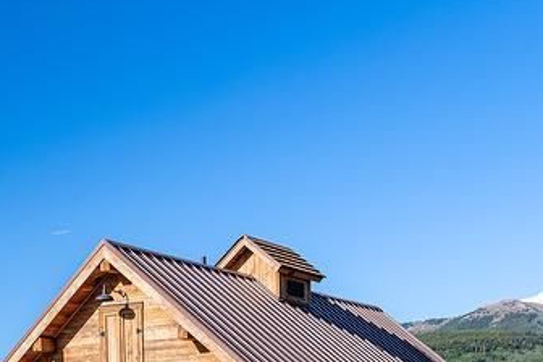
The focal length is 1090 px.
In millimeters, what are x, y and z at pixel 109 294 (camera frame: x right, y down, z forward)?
(-3371, 2375, 22379)

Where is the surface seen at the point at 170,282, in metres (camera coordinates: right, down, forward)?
(-2.10, 2.11, 22.57)

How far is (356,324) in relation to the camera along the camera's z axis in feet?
101

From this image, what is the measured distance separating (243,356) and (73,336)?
4221 mm

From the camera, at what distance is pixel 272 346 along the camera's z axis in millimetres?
22761

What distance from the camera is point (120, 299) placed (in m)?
22.4

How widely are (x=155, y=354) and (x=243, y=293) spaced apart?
4.27m

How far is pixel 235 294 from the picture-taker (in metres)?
25.2

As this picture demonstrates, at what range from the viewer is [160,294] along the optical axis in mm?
21483

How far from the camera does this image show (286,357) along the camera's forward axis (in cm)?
2262

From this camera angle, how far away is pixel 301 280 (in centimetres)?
2866

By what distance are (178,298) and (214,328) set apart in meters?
1.06

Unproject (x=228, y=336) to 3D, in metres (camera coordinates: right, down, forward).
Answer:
(-0.84, 3.08, 21.36)

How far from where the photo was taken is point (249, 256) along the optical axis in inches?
1105

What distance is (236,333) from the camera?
22015mm

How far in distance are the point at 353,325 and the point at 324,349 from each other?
206 inches
